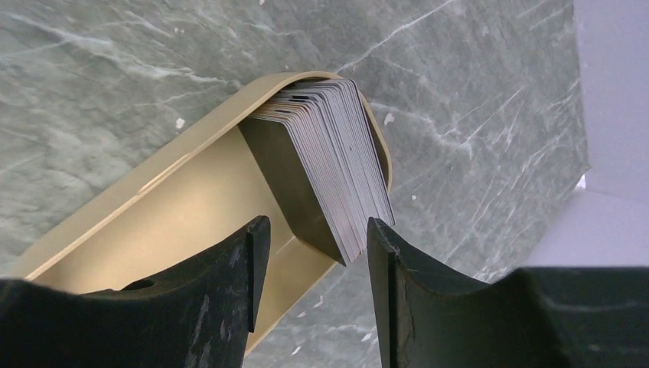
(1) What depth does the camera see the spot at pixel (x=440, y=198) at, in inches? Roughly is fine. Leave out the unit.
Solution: 12
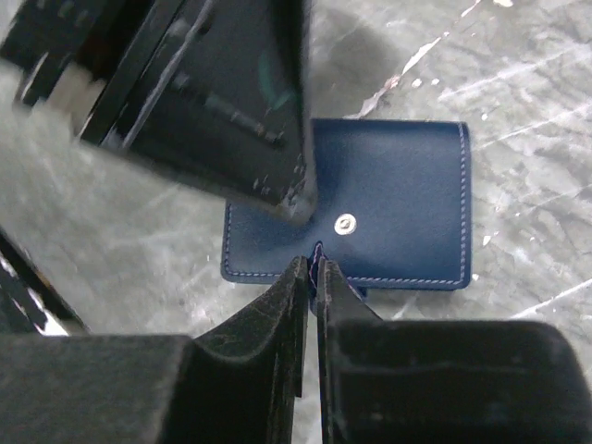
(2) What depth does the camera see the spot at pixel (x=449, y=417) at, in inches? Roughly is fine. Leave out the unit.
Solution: 1
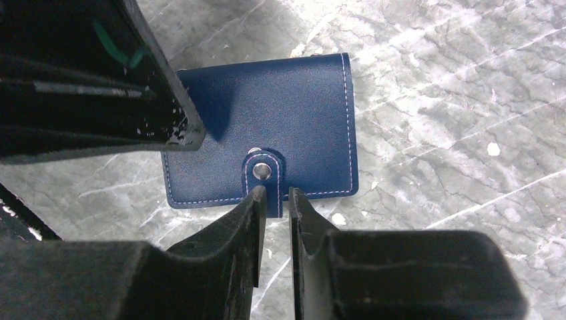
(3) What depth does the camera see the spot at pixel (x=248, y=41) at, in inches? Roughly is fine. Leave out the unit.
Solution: 6
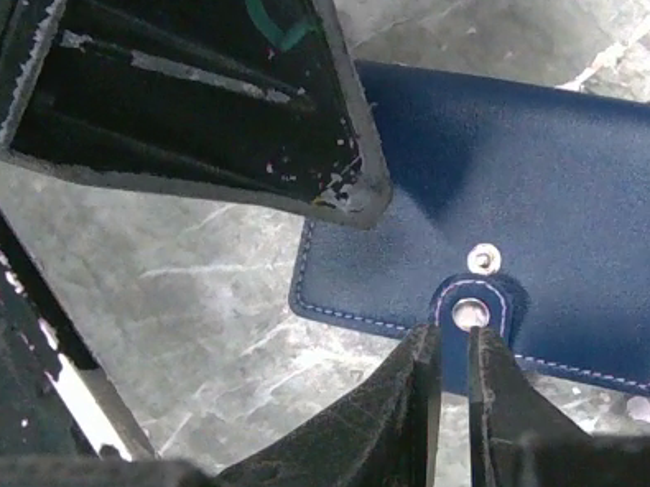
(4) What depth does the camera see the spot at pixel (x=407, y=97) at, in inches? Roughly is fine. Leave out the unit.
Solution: 8
